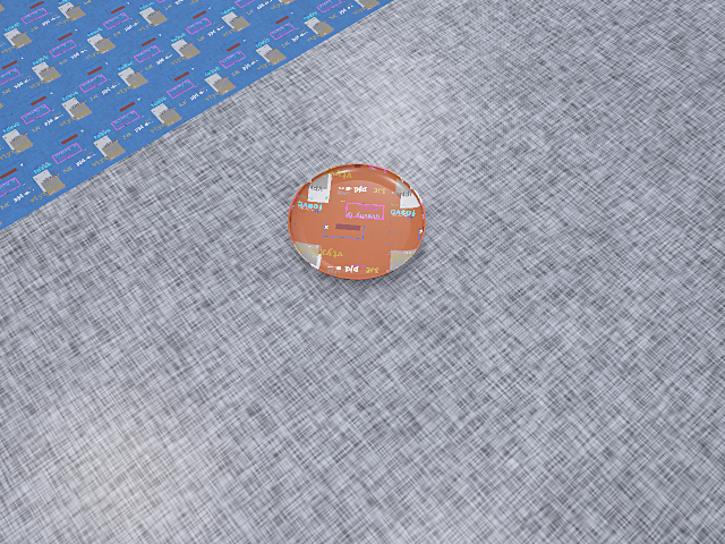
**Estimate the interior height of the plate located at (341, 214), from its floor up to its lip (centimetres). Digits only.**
1

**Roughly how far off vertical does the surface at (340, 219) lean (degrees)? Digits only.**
90

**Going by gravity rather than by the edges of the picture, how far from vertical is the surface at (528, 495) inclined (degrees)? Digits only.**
90

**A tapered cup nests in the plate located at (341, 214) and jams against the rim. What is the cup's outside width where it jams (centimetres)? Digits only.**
14

